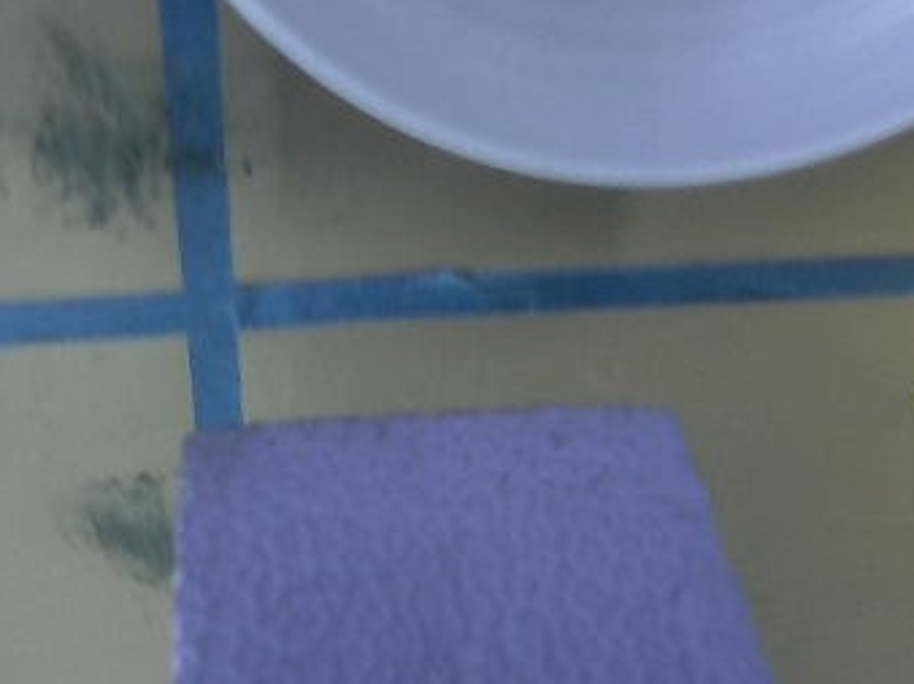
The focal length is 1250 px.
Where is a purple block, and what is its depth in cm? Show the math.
Position in the image: (466, 647)
Edges: (177, 675), (752, 638)
Span in the image = sqrt((752 - 177)**2 + (675 - 638)**2) = 576 px
Physical span ~ 5.6 cm
Depth = focal length * physical span / span in the image = 1250 * 5.6 / 576 = 12.2 cm
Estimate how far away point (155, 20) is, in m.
0.220
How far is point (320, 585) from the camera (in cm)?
12.8
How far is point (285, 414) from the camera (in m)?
0.263
